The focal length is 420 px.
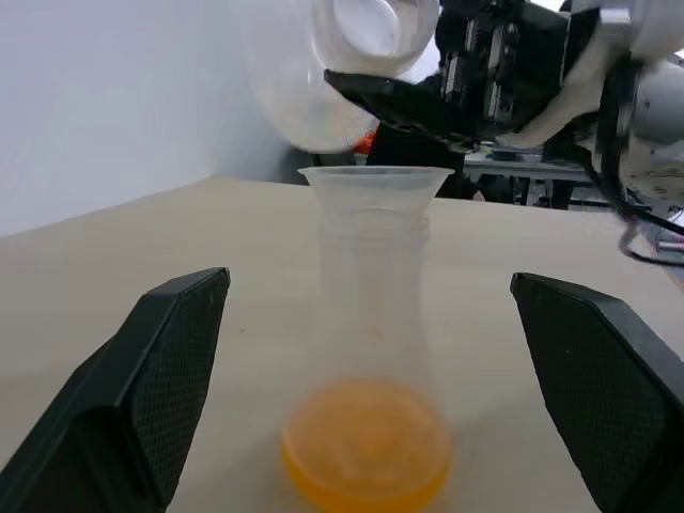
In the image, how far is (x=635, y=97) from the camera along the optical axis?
0.635 ft

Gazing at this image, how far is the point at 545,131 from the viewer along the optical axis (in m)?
0.23

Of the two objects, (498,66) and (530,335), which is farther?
(498,66)

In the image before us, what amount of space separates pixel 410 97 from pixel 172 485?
8.28 inches

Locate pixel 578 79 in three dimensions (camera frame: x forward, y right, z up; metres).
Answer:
(0.203, 0.116, 0.087)

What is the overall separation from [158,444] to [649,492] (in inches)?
2.91

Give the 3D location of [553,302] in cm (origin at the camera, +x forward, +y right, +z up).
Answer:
(8.5, 4.3, -0.9)

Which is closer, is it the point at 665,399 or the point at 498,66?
the point at 665,399

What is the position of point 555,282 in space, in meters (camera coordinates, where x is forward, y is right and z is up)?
(0.091, 0.046, -0.005)

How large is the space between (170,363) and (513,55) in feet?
0.69

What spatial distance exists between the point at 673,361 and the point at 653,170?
0.21 meters

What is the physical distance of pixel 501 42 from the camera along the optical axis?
203mm

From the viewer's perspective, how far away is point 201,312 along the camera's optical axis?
0.270 ft

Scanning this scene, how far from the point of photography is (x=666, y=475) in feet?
0.19

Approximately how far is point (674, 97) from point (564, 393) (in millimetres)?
195

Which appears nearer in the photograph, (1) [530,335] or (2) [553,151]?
(1) [530,335]

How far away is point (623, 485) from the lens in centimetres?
6.4

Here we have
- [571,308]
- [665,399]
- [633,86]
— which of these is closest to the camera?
[665,399]

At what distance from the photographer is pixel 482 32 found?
0.21 m

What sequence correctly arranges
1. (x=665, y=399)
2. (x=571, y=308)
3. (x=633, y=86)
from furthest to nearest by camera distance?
(x=633, y=86) → (x=571, y=308) → (x=665, y=399)

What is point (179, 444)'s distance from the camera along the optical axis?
0.07 m

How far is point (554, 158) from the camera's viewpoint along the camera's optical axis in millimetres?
257

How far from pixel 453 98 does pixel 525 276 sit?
0.16 metres
